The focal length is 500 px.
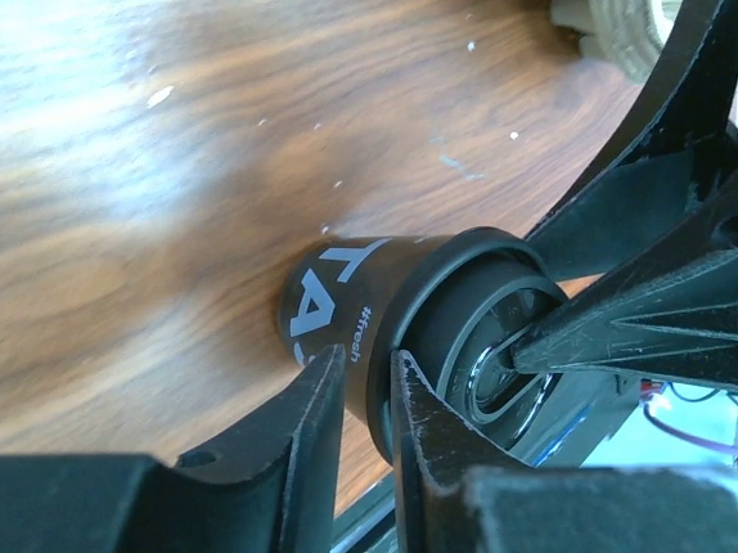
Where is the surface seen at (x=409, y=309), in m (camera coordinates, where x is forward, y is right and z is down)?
(0.148, 0.012, 0.010)

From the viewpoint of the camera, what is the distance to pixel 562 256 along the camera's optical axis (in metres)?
0.187

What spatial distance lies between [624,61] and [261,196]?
234 mm

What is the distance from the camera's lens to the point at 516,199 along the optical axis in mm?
328

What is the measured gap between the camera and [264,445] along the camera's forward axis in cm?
8.0

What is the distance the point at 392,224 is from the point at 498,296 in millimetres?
122

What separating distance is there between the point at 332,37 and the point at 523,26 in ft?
0.475

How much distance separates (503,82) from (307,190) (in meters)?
0.151

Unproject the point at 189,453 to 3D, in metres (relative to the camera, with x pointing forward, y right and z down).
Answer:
(0.075, -0.026, 0.026)

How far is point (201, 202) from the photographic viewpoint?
200mm

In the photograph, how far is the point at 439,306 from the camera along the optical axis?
0.151 m

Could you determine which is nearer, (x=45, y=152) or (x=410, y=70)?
(x=45, y=152)

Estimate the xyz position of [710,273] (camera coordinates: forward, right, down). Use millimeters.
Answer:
(134, 95, -1)

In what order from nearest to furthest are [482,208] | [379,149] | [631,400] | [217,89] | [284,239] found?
1. [217,89]
2. [284,239]
3. [379,149]
4. [482,208]
5. [631,400]

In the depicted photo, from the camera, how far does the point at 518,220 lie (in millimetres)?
334

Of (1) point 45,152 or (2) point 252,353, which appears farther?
(2) point 252,353

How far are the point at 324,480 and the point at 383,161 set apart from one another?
0.186 metres

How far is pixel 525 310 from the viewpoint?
16.2 cm

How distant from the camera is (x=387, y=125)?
0.250 meters

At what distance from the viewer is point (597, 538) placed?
30mm

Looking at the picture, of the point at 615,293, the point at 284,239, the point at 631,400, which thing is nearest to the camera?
the point at 615,293

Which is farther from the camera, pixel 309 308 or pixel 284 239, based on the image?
pixel 284 239

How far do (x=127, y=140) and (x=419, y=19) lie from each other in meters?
0.155
